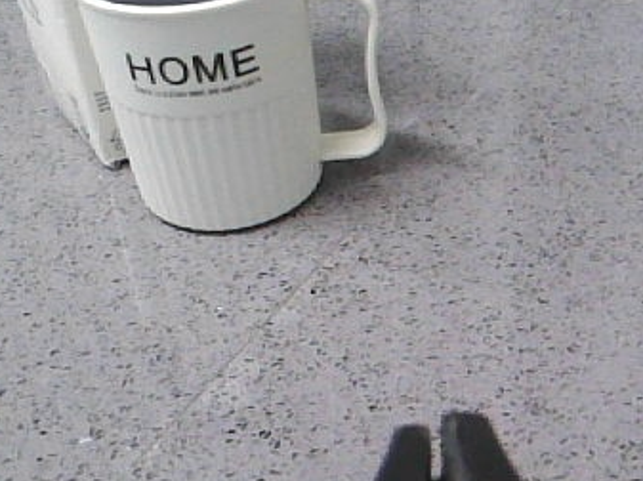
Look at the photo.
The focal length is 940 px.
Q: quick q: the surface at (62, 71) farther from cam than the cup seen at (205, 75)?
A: yes
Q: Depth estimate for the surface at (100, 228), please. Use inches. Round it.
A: 15 in
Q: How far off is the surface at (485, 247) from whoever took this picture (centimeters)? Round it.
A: 36 cm
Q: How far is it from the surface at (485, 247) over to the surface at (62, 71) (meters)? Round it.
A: 0.19 m
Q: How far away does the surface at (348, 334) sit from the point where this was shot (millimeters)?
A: 326 mm
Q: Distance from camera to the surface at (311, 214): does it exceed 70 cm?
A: no
